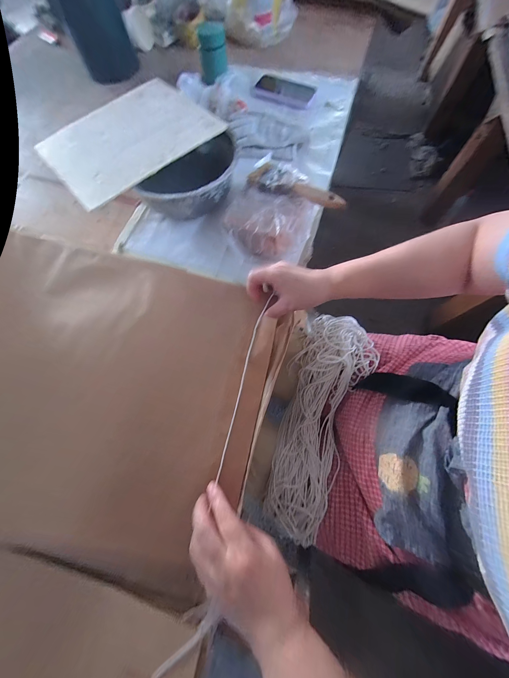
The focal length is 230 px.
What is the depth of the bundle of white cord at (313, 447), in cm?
38.5
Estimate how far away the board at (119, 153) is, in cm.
41.2
